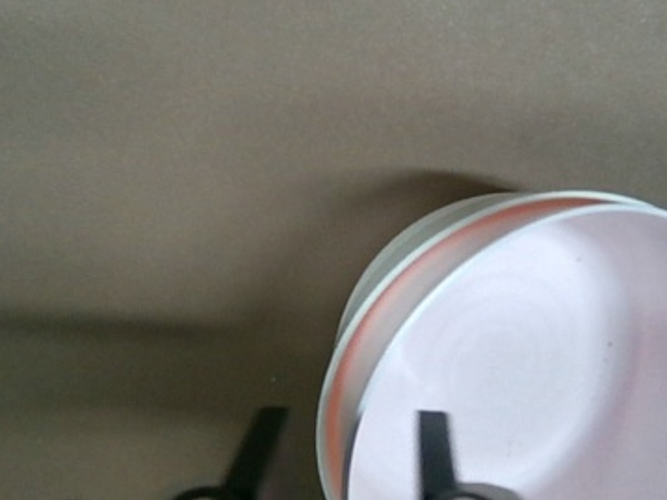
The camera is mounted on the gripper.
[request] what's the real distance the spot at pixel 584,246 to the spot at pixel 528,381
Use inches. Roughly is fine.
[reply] 2in.
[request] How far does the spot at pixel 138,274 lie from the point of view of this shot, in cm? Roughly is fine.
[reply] 20cm.
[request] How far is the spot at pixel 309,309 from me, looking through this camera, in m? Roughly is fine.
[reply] 0.21m.
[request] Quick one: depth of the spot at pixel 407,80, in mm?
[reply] 195mm.
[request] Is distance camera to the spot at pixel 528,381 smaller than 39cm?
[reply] Yep.
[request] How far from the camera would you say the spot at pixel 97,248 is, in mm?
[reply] 199mm.
